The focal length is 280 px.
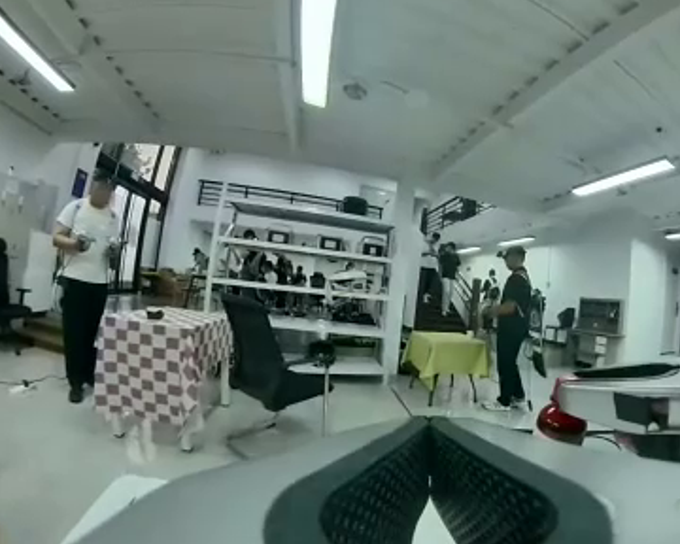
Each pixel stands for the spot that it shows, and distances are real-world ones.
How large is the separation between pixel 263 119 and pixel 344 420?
330.8 cm

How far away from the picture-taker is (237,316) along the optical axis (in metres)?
1.688

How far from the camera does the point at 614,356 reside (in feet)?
10.017

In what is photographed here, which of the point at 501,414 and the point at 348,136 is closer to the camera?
the point at 501,414

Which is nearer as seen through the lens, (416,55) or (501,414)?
(416,55)

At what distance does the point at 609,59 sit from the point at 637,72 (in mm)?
462

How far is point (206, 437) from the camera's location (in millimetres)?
1802

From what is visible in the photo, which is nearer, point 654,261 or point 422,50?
point 422,50

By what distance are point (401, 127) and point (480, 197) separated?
1.734m

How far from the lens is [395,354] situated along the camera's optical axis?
11.349ft

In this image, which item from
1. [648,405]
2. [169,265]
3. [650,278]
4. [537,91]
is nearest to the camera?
[648,405]

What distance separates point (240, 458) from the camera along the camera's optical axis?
1615 millimetres

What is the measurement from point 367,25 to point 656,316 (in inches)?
238.76

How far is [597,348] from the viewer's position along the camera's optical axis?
3.179 metres

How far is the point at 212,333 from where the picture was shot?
194.1 cm

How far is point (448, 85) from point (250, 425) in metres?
3.143

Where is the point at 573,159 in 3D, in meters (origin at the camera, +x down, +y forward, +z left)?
(-1.393, 2.466, -2.605)

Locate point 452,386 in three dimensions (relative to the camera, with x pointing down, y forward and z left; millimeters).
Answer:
(1376, 3043, -1269)

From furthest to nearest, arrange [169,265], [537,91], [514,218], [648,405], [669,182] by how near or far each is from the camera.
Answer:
[169,265] → [514,218] → [669,182] → [537,91] → [648,405]

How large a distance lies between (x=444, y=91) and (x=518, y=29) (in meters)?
0.897

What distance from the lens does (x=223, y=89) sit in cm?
275.2

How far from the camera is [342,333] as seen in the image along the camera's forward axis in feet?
10.359

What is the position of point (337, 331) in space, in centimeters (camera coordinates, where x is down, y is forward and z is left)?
(64.7, 314.9, 4.5)
